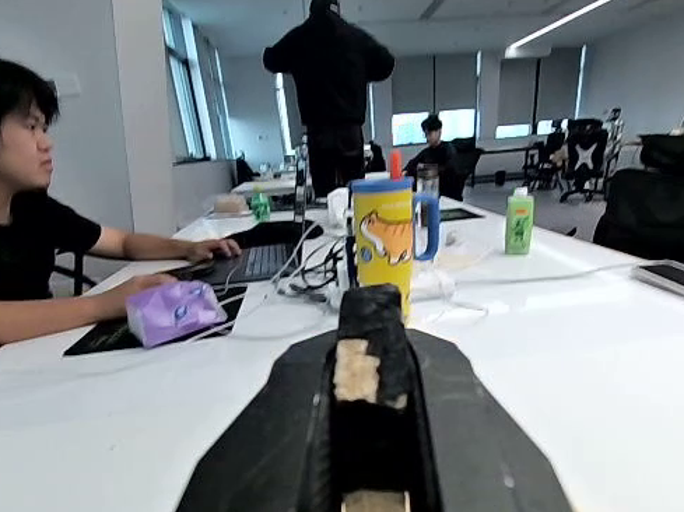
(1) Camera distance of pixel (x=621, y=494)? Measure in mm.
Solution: about 278 mm
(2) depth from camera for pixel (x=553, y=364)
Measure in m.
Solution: about 0.467 m
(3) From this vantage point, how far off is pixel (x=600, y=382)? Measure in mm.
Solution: about 421 mm
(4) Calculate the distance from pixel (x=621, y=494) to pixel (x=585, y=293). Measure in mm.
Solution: about 457 mm
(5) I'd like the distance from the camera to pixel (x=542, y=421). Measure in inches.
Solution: about 14.5 in
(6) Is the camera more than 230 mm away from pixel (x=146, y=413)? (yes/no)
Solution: yes
